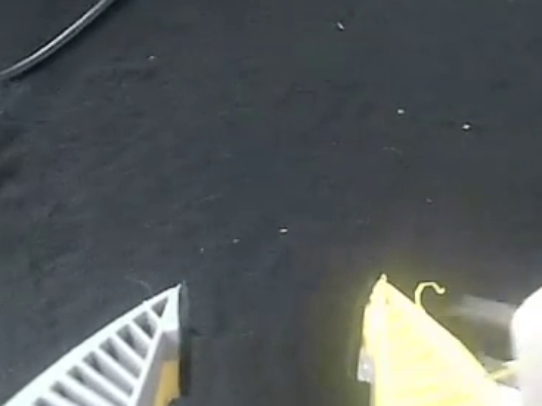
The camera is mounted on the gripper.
[INFO] extra depth of the point at (341,31) over the point at (253,244): 5.5 centimeters
[INFO] lens-to-point at (405,234) distance: 21.8 centimeters
[INFO] the point at (74,200) range from camera: 22.5 centimeters
[INFO] deeper of the point at (9,387) and the point at (281,226): The point at (281,226)
[INFO] the point at (417,384) distance from lens: 9.9 centimeters
[INFO] estimated 3D distance, the point at (405,234) to the point at (74,200): 11.0 centimeters
